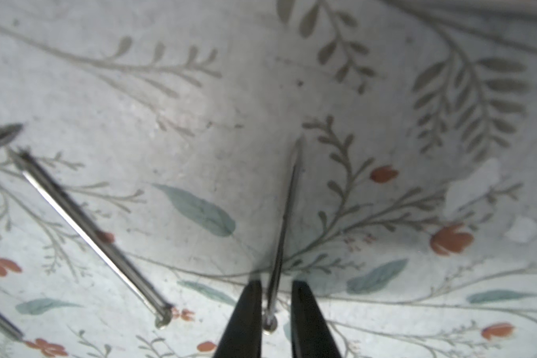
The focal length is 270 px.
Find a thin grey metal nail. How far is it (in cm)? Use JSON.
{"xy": [35, 174], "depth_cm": 7.4}
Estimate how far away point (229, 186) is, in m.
0.073
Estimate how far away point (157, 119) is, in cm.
6.4
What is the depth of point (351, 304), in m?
0.098
